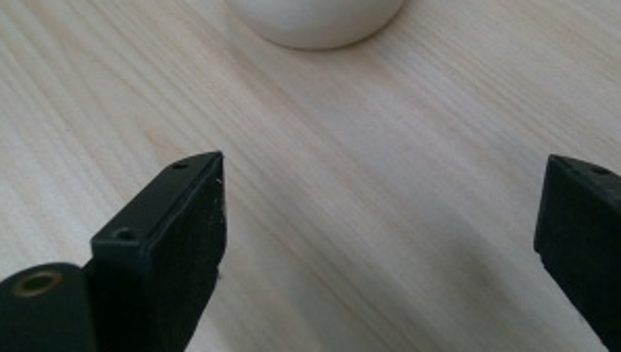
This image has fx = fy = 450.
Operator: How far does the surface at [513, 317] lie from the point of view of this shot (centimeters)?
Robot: Approximately 11.7 centimeters.
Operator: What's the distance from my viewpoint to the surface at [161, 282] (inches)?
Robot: Somewhere near 2.7 inches.
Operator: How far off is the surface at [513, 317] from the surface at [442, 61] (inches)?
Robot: Close to 3.0 inches.
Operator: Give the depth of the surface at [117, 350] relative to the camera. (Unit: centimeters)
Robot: Approximately 6.9 centimeters.
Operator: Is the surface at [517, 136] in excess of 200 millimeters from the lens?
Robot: no
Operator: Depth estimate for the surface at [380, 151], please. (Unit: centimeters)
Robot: Estimated at 13.3 centimeters.
